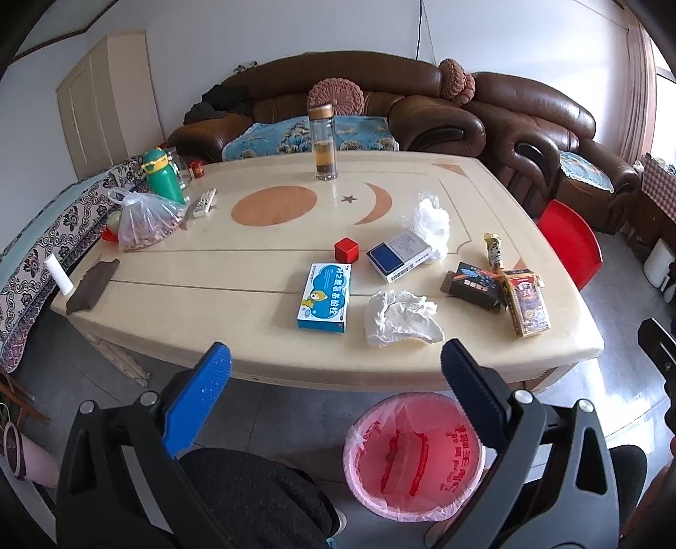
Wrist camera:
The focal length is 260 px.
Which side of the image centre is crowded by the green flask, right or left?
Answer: left
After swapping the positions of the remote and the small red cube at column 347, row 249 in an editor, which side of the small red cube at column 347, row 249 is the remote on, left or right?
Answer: right
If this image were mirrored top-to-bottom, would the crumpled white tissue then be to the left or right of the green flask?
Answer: right
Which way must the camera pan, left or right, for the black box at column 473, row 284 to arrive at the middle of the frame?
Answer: right
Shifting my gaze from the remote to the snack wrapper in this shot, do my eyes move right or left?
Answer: right
